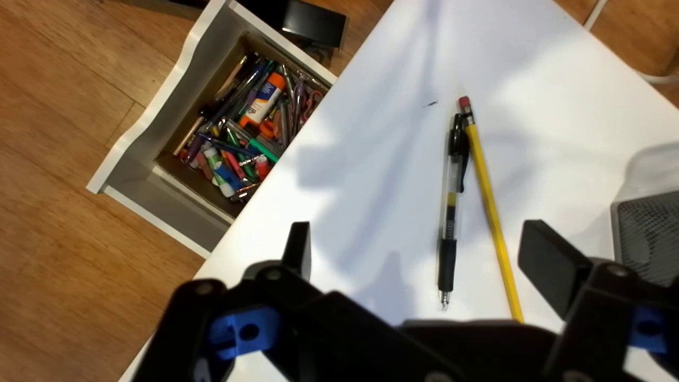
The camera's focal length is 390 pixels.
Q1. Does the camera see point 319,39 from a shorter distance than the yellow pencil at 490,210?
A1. no

